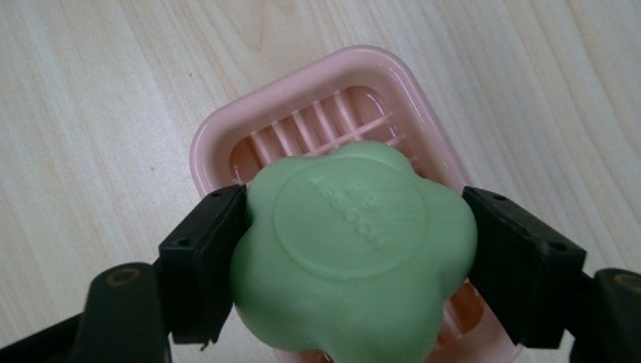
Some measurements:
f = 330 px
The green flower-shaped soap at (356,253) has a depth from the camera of 7.0 cm.
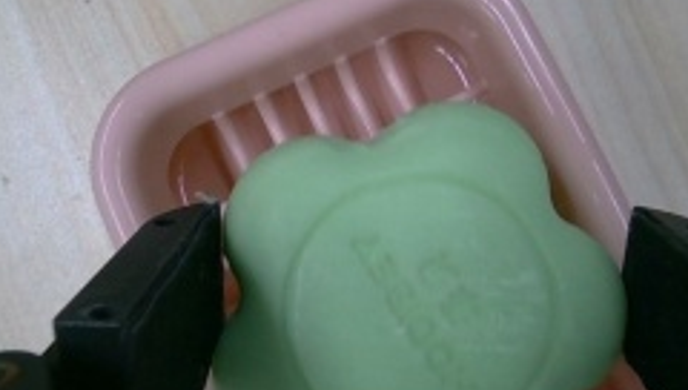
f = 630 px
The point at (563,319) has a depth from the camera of 8.7 cm.
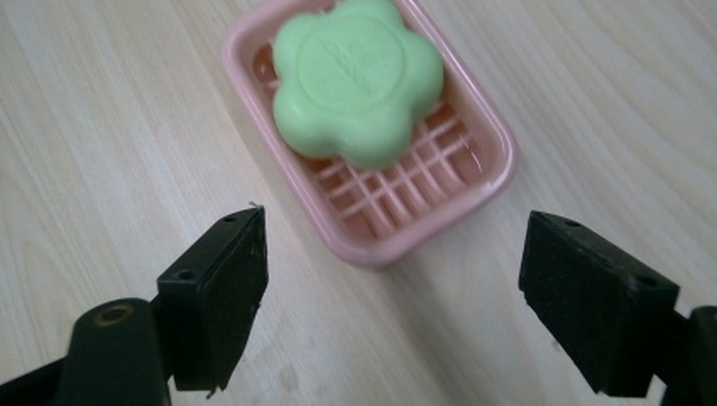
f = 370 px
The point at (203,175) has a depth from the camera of 18.1 cm.
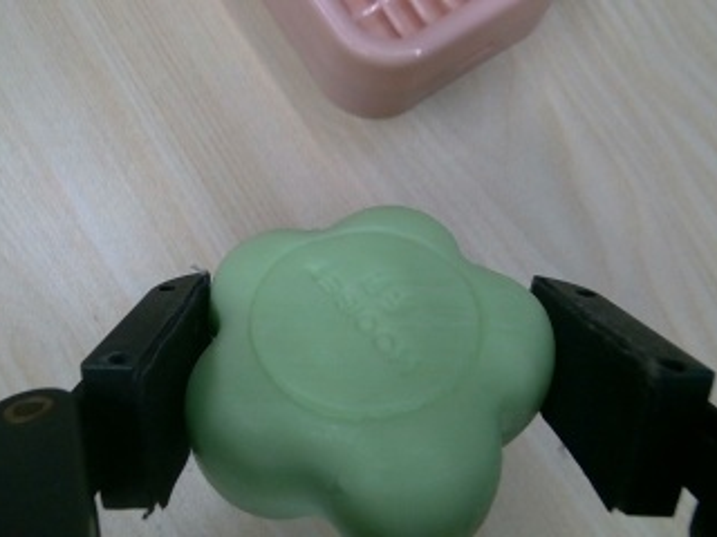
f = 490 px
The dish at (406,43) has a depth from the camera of 13.1 cm.
